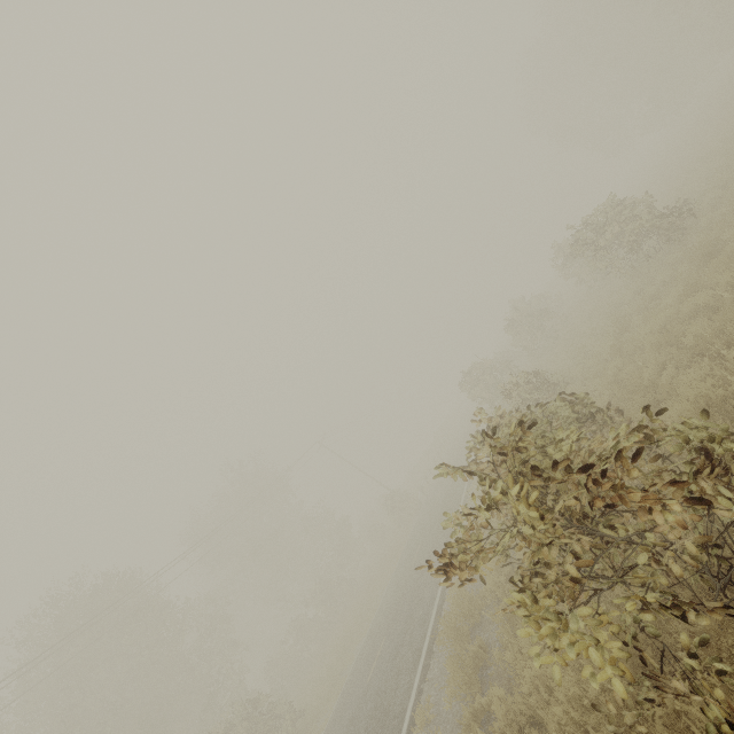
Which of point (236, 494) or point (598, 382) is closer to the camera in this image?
point (598, 382)

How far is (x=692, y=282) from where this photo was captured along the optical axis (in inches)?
383

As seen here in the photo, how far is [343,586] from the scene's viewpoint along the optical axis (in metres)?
28.5

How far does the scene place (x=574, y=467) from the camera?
3908 mm

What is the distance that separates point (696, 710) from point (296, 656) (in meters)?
30.7

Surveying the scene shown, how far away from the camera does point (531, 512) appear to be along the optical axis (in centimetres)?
318

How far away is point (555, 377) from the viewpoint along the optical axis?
1376 centimetres

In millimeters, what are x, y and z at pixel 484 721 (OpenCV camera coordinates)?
(1968, 5943, 6145)

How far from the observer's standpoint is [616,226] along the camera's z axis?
13258mm

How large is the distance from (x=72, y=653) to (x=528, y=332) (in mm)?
32405

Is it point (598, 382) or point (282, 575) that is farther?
point (282, 575)

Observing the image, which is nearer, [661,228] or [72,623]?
[661,228]

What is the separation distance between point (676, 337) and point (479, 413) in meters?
5.25

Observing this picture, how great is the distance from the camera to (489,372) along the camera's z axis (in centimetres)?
2441

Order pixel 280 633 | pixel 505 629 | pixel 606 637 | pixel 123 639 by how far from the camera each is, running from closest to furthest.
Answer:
1. pixel 606 637
2. pixel 505 629
3. pixel 123 639
4. pixel 280 633

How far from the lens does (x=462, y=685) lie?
680 cm

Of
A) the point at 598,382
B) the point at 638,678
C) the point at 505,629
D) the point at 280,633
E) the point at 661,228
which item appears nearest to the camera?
the point at 638,678

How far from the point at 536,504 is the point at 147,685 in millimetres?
28011

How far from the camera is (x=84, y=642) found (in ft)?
69.7
